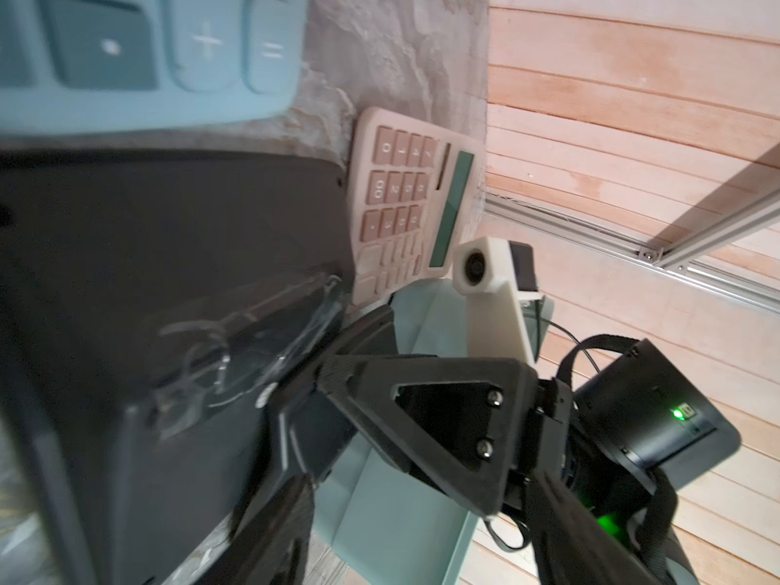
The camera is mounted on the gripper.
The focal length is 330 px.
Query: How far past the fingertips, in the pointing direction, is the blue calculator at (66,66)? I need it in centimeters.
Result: 0.6
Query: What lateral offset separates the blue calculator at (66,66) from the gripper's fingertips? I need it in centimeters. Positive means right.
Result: -6.2
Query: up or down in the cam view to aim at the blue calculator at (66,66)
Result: up
